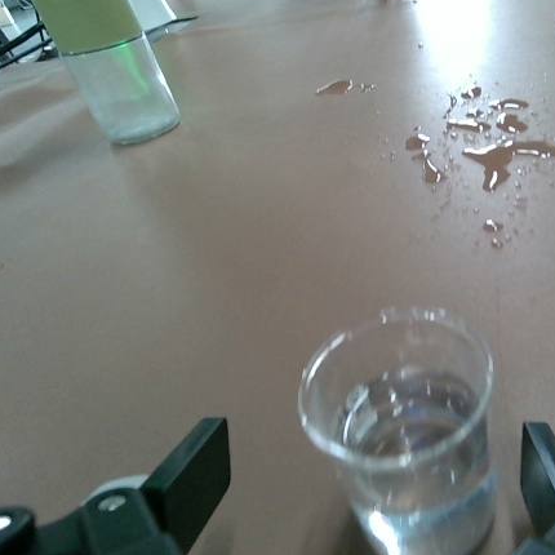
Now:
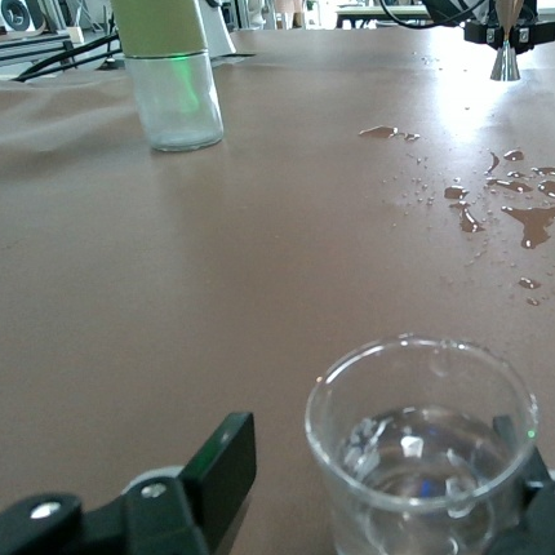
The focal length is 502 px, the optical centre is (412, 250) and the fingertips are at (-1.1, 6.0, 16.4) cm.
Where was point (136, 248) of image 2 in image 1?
[117, 253]
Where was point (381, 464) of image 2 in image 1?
[375, 420]
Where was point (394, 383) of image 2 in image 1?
[374, 355]
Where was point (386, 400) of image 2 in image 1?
[369, 371]
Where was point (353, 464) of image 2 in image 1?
[345, 430]
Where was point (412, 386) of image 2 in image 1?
[390, 354]
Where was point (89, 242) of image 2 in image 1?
[71, 254]
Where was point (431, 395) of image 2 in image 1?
[408, 358]
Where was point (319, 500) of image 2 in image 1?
[321, 479]
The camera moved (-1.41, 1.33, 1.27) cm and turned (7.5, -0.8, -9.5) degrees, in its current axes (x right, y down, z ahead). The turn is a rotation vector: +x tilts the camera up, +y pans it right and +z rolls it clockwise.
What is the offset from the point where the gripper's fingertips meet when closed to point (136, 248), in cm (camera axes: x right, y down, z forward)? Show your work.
In image 1: (117, 253)
Lens distortion: small
Without the rotation = (117, 253) rotated by (-7.5, 0.8, 9.5) degrees = (124, 270)
Parallax in y = 270 - 248 = 22 px
Pixels from centre = 270 - 250 = 20 px
Depth = (focal length * move down - pixels from centre * move ahead) / parallax = (502 * 1.33 - 20 * 1.27) / 22 = (667.66 - 25.4) / 22 = 642.26 / 22 = 29.2 cm
Right of the camera: about -16.3 cm
Down from the camera: about -0.1 cm
From the fingertips = (right, down, depth) - fingertips = (-16.3, -0.1, 29.2) - (-1.1, 6.0, 16.4) = (-15.2, -6.1, 12.8) cm
Would closing now pinch that exact spot? no
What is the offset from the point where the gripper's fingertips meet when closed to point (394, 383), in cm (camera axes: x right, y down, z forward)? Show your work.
In image 1: (374, 355)
Lens distortion: small
Without the rotation = (374, 355) rotated by (-7.5, 0.8, 9.5) degrees = (357, 418)
Parallax in x = 357 - 394 = -37 px
Pixels from centre = 357 - 412 = -55 px
Depth = (focal length * move right - pixels from centre * move ahead) / parallax = (502 * (-1.41) - (-55) * 1.27) / (-37) = (-707.82 - (-69.85)) / (-37) = -637.97 / (-37) = 17.2 cm
Right of the camera = (x - centre x) * depth / focal length = (394 - 412) * 17.2 / 502 = -0.6 cm
Down from the camera = (y - centre y) * depth / focal length = (383 - 250) * 17.2 / 502 = 4.6 cm
From the fingertips = (right, down, depth) - fingertips = (-0.6, 4.6, 17.2) - (-1.1, 6.0, 16.4) = (0.5, -1.4, 0.8) cm
Would closing now pinch that exact spot? maybe
